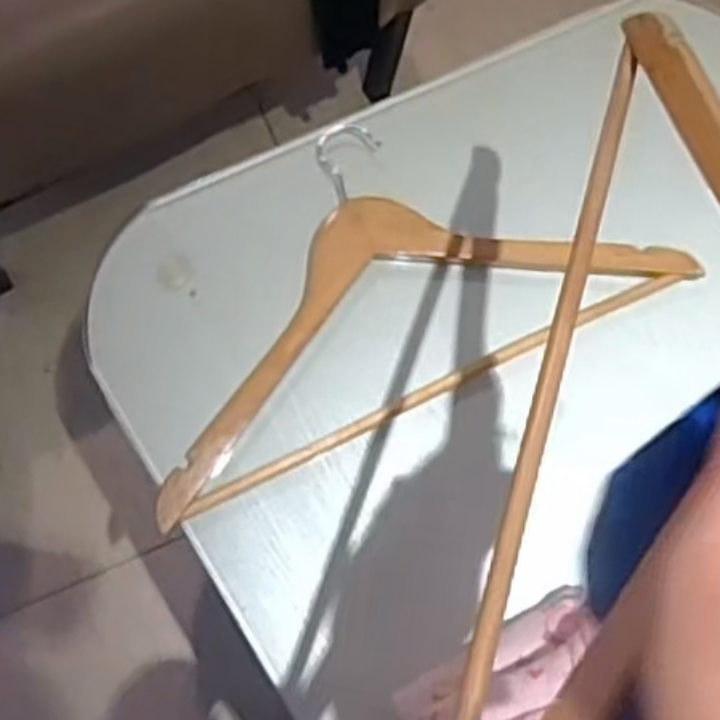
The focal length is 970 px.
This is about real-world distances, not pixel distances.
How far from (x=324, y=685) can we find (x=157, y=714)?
62.7cm

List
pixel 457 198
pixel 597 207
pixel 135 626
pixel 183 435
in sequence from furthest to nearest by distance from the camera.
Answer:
pixel 135 626, pixel 457 198, pixel 183 435, pixel 597 207

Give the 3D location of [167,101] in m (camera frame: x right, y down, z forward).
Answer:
(-0.213, -0.285, 1.067)

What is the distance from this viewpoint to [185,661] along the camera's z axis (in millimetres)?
1233

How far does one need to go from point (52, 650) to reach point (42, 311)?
0.439 metres

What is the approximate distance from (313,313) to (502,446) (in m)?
0.173

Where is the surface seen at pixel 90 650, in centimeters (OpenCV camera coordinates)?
(-34.2, 36.8, 122.0)

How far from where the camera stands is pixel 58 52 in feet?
3.127

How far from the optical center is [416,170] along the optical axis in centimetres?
77.0

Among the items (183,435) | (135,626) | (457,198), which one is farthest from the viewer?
(135,626)

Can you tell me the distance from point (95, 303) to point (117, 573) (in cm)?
61.6

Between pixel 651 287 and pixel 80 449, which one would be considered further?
pixel 80 449

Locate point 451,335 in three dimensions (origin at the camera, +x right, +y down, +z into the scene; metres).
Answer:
(0.070, -0.018, 0.745)

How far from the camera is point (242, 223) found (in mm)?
739

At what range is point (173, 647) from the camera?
123.5cm

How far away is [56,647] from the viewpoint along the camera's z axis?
3.982 feet

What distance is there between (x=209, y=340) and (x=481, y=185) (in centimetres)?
24.9

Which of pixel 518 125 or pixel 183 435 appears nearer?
pixel 183 435

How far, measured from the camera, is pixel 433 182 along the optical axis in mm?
770

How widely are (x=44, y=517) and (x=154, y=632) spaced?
0.206 m

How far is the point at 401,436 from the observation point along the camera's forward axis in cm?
71.8

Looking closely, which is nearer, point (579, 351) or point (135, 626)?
point (579, 351)

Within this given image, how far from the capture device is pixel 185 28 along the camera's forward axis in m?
1.032
